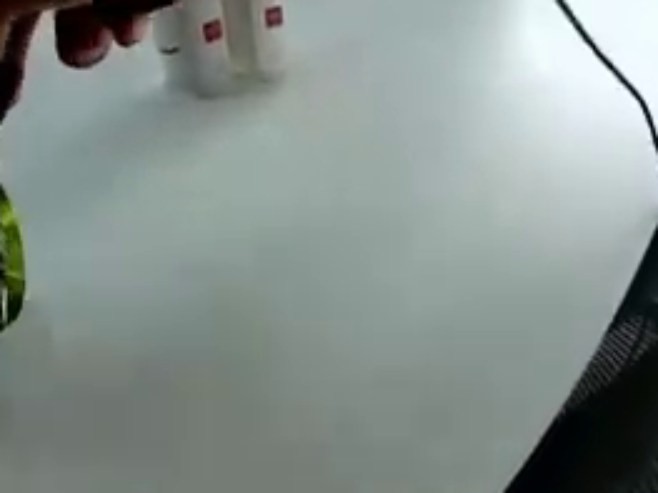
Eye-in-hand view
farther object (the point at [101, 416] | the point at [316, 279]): point at [316, 279]
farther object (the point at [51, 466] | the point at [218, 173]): point at [218, 173]
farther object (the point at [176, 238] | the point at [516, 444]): point at [176, 238]
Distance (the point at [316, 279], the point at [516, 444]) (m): 0.113
